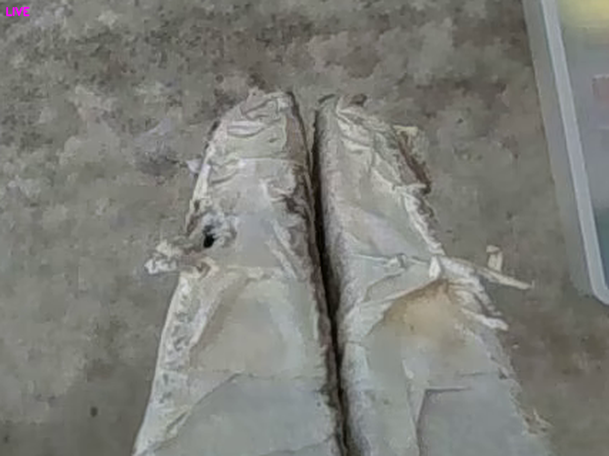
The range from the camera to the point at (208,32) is 0.663 m.
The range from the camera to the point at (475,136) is 0.656 m.
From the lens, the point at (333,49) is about 0.663 m away.
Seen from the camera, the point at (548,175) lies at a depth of 0.654 m.
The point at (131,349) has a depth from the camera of 0.630 m.
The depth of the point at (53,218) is 0.642 m.
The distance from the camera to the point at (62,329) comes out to 0.630 m.
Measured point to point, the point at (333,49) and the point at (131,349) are 0.255 m apart.
